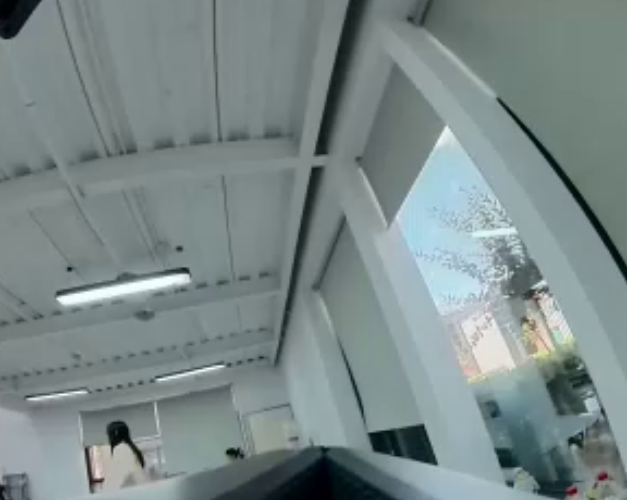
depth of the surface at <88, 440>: 320.9 centimetres
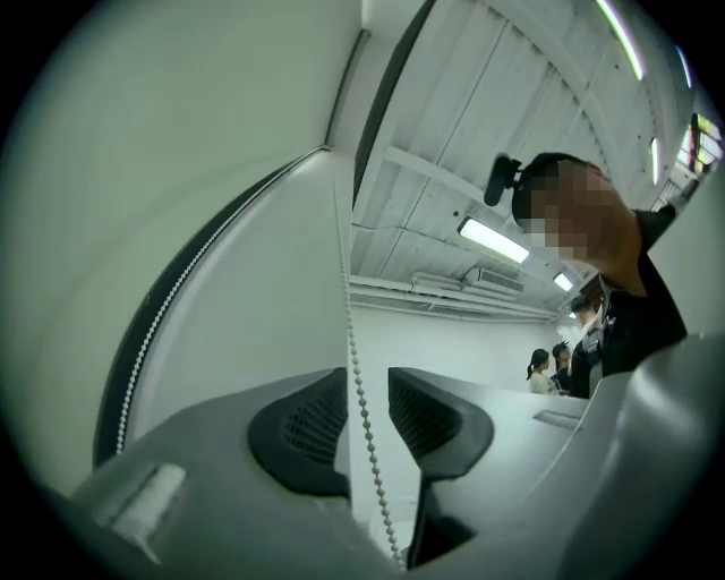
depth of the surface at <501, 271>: 210.5 centimetres
